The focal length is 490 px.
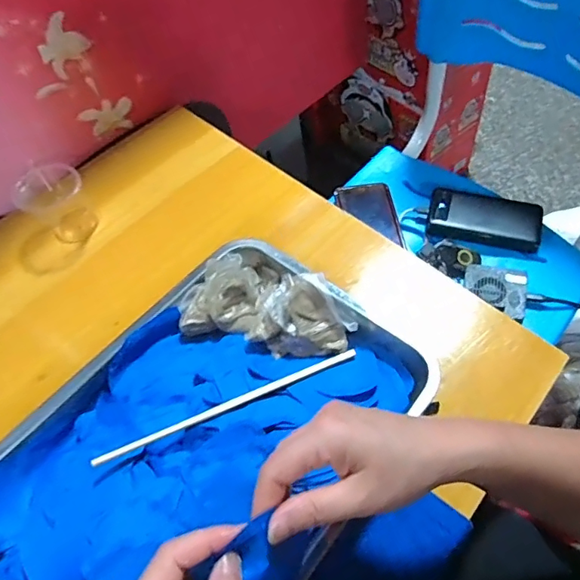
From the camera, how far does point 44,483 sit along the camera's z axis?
456mm

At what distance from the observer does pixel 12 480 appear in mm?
465

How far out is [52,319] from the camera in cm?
57.4

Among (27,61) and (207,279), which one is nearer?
(207,279)

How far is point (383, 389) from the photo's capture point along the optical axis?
0.46 metres

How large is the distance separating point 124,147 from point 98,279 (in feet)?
0.70

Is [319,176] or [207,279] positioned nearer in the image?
[207,279]

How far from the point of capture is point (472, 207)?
0.66 m

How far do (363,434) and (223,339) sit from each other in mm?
253

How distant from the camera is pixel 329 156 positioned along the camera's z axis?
151.3 centimetres

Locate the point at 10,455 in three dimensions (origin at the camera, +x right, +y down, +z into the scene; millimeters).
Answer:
(-227, 139, 469)

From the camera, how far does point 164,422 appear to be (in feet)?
1.47

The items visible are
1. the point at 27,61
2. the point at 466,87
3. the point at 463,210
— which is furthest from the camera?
the point at 466,87

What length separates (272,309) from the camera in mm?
474

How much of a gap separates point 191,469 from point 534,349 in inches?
13.32

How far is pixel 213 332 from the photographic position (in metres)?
0.51

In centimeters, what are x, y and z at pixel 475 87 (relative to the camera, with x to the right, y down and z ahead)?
(42.5, -46.6, 104.8)

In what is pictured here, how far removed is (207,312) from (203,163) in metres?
0.26

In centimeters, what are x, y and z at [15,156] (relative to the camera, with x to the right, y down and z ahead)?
(-31.3, -15.8, 64.4)

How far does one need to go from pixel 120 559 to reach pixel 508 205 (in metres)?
0.60

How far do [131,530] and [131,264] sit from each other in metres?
0.30

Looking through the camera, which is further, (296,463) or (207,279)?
(207,279)

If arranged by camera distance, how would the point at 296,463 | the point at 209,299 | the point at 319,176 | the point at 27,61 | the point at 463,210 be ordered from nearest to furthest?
the point at 296,463
the point at 209,299
the point at 27,61
the point at 463,210
the point at 319,176
